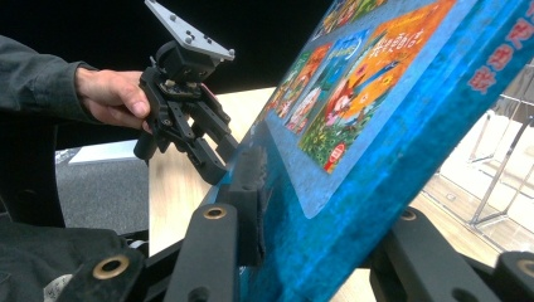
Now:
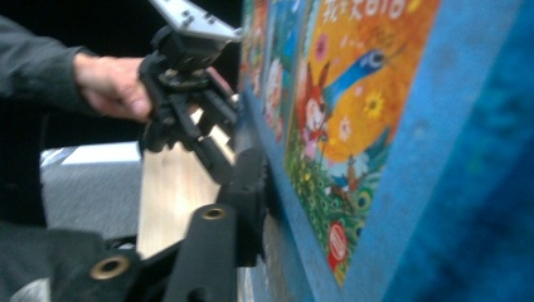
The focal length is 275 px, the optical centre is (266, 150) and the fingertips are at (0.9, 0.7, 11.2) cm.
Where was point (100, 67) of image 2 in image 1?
[100, 77]
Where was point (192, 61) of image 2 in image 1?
[189, 73]
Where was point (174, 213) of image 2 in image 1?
[179, 209]
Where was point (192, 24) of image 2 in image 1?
[193, 41]
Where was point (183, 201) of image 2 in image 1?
[187, 198]
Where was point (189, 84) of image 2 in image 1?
[185, 94]
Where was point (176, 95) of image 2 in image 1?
[173, 102]
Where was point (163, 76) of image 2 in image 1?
[162, 84]
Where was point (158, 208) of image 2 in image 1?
[165, 206]
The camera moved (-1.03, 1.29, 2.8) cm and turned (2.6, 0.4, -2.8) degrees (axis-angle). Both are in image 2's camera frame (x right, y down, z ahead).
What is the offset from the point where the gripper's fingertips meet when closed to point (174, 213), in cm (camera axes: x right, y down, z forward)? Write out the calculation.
Same point in image 1: (179, 209)
Lens distortion: small
Without the rotation = (179, 209) rotated by (-2.6, -0.4, 2.8) degrees = (173, 218)
Shift in y = 218 − 213 = 5 px, too small to triangulate
Depth by eye ≈ 26.0 cm
Right of the camera = (x − centre x) × depth / focal length = (174 − 266) × 26.0 / 275 = -8.7 cm
Down from the camera = (y − centre y) × depth / focal length = (213 − 150) × 26.0 / 275 = 6.0 cm
Offset = (right, down, depth) − fingertips = (-8.7, 6.0, 26.0) − (0.9, 0.7, 11.2) = (-9.6, 5.3, 14.8) cm
Between the fingers? no
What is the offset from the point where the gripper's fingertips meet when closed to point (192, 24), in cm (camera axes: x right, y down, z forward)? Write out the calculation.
Same point in image 1: (193, 41)
Lens distortion: small
Without the rotation = (193, 41) rotated by (-2.6, -0.4, 2.8) degrees = (197, 52)
Shift in y = 52 − 24 = 28 px
Pixels from centre = 52 − 150 = -98 px
Depth = (focal length × move down − pixels from centre × move ahead) / shift = (275 × 1.29 − (-98) × 2.8) / 28 = (354.75 − (-274.4)) / 28 = 629.15 / 28 = 22.5 cm
Right of the camera = (x − centre x) × depth / focal length = (192 − 266) × 22.5 / 275 = -6.1 cm
Down from the camera = (y − centre y) × depth / focal length = (24 − 150) × 22.5 / 275 = -10.3 cm
Offset = (right, down, depth) − fingertips = (-6.1, -10.3, 22.5) − (0.9, 0.7, 11.2) = (-7.0, -11.0, 11.3) cm
Between the fingers? no
